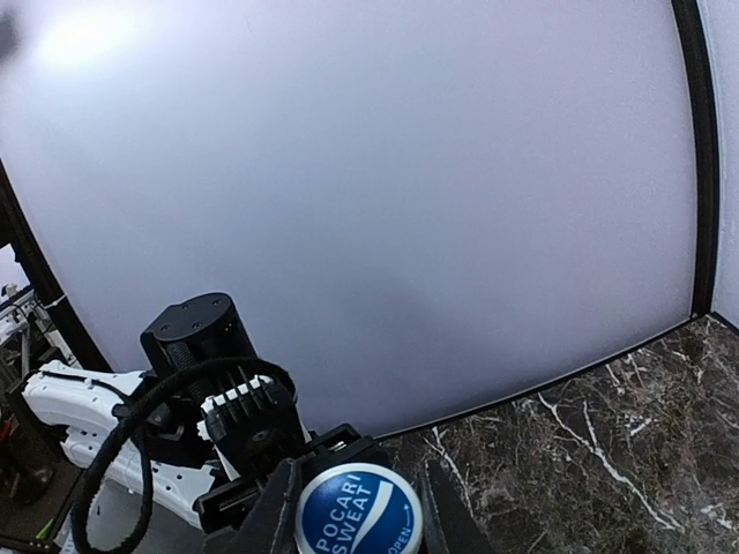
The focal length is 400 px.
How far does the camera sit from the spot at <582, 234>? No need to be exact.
Maybe 48 centimeters.
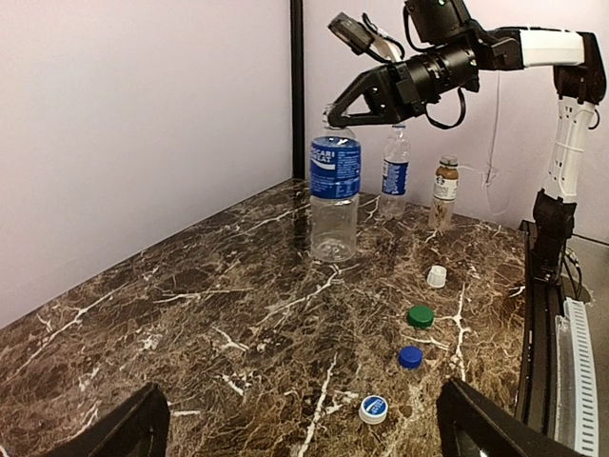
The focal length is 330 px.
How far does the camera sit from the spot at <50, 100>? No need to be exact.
Maybe 42 centimeters.
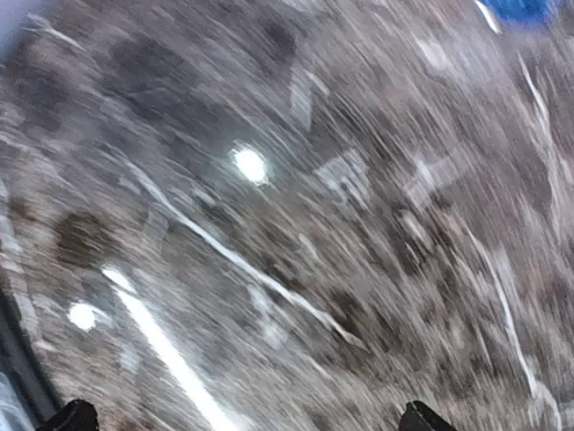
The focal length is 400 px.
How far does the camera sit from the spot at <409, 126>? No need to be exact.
Maybe 31 centimeters.
